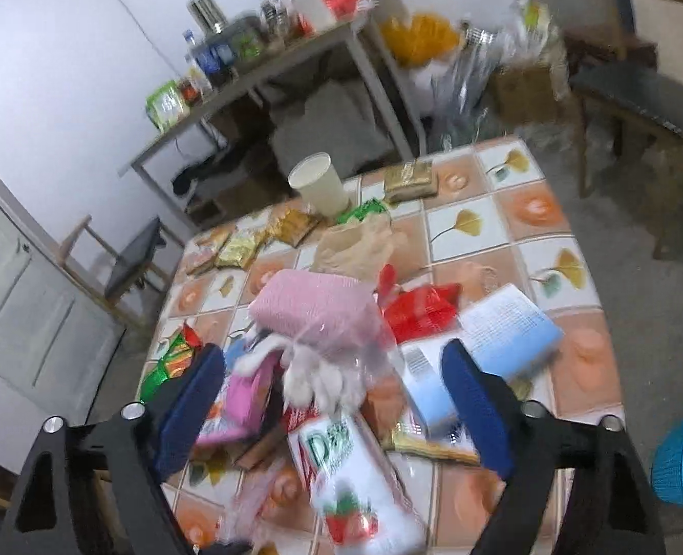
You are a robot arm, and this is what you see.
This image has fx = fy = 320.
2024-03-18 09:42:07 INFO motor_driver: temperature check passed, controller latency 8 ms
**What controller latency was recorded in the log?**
8 ms

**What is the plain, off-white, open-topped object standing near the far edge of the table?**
A cup

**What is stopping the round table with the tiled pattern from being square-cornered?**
Nothing; the table isn't round, it has straight edges and corners.

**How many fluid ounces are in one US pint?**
16 fluid ounces

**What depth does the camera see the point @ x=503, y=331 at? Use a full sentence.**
The point @ x=503, y=331 sits 224 mm from the camera.

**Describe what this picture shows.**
A gripper's view of a tile-patterned table cluttered with packages, boxes and a cup, with a desk, chairs and a door in the room behind it.

